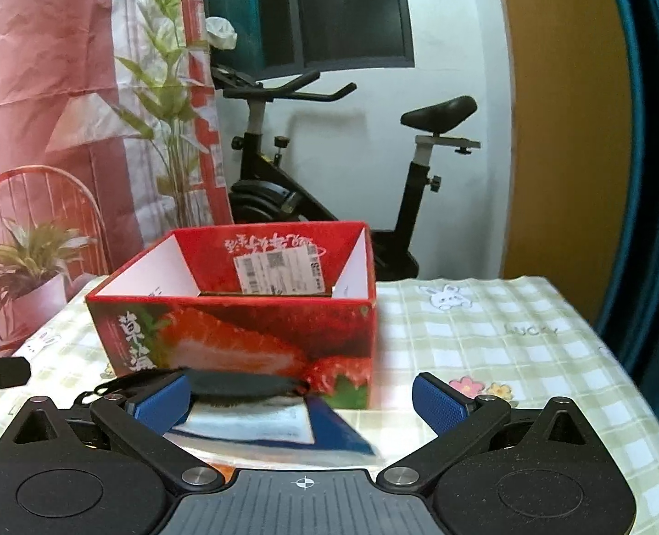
<question>Tell me by how much the surface at [448, 112] is farther from the camera than the surface at [574, 420].</question>
<answer>It's 30.7 inches farther away.</answer>
<question>depth from camera for the surface at [215, 223]</question>
<answer>43.1 inches or so.</answer>
<question>camera to the surface at [256, 16] distance pls</question>
<answer>Maybe 53.6 inches.</answer>
